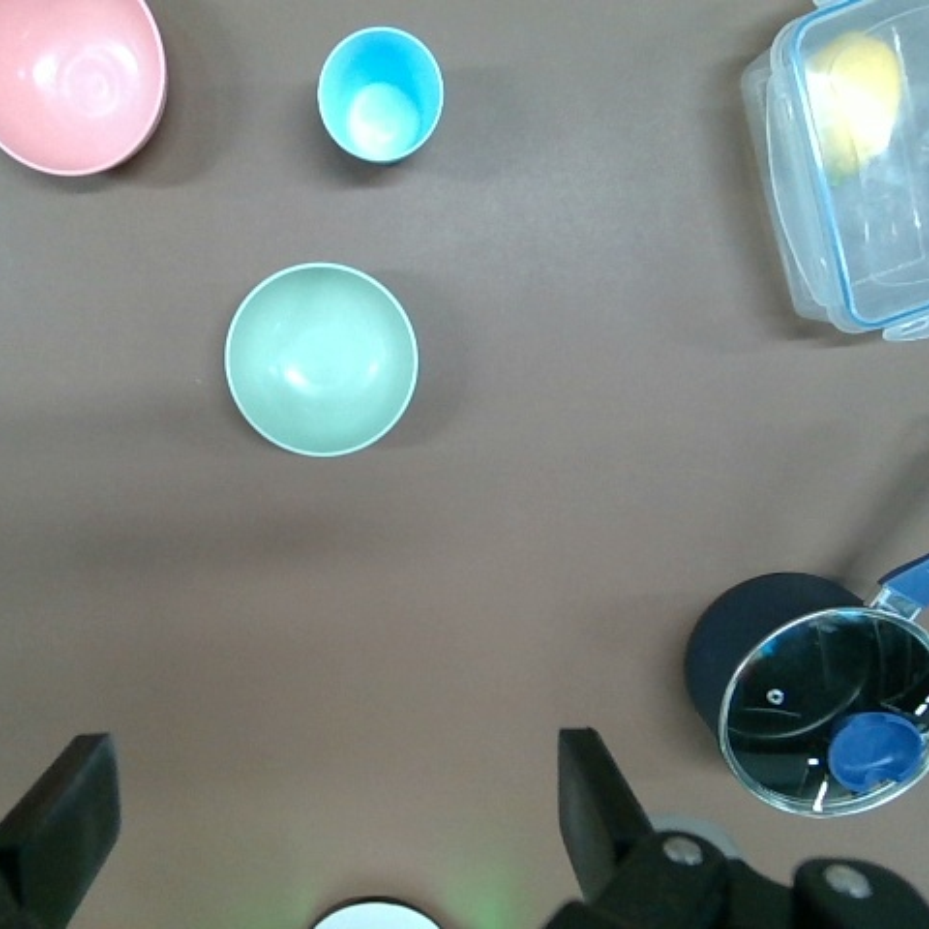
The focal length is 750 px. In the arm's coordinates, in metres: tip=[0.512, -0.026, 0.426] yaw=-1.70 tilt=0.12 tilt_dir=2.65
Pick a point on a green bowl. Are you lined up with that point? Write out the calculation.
Green bowl: pixel (322, 353)
Where the gripper would land: (392, 427)
Error right in the picture ≈ -0.054 m
Error up in the picture ≈ 0.052 m
Picture right, in the arm's axes = (cos(yaw), sin(yaw)) = (cos(-1.70), sin(-1.70)) = (-0.129, -0.992)
Picture up, in the arm's axes = (-sin(yaw), cos(yaw)) = (0.992, -0.129)
Move = error right × picture right + error up × picture up = -0.054 × (-0.129, -0.992) + 0.052 × (0.992, -0.129) = (0.059, 0.047) m
Goal = tip + move = (0.512, -0.026) + (0.059, 0.047) = (0.571, 0.021) m
Length of the move = √(0.059² + 0.047²) = 0.075 m
Lined up (within 0.02 m)? 0.075 ≥ 0.02, so no
